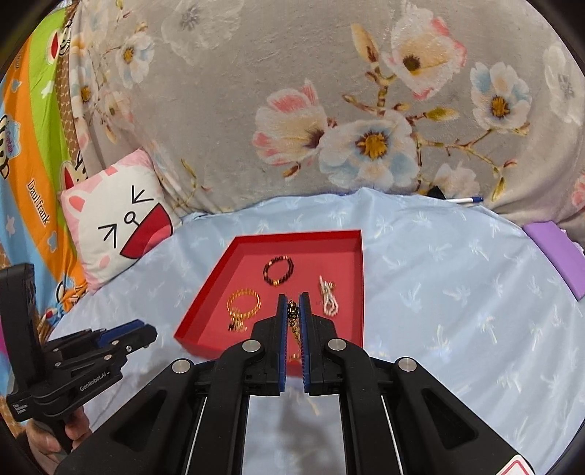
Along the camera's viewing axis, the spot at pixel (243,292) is 15 inches out.
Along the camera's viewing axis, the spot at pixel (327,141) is 17 inches out.
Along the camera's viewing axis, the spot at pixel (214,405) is 2 inches out.
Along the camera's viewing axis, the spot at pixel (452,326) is 9 inches out.
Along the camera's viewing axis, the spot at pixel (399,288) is 12 inches out.
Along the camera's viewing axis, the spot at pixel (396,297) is 12 inches out.
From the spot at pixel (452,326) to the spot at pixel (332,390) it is 11 inches.
